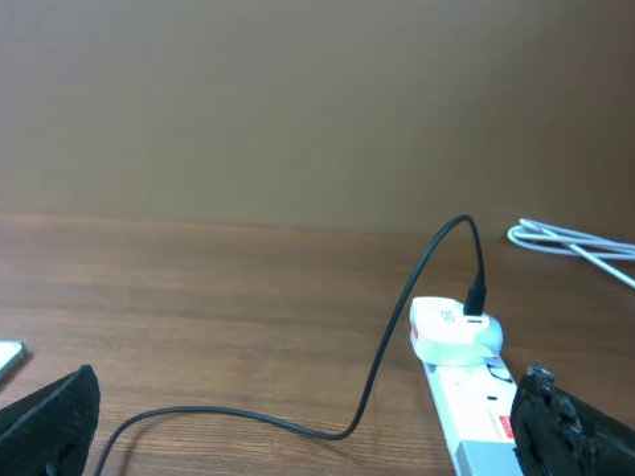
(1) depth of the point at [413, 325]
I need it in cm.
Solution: 36.9 centimetres
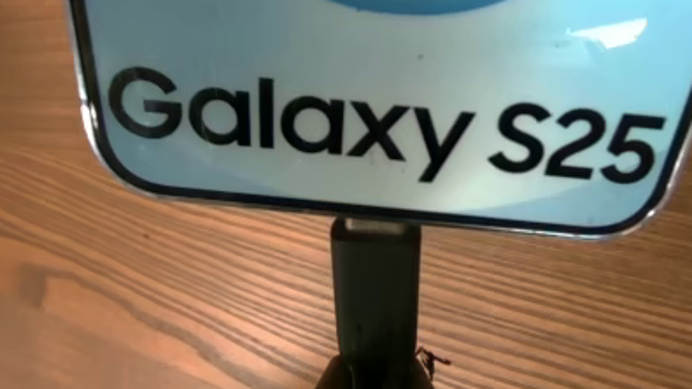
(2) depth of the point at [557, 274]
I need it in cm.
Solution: 29.7 centimetres
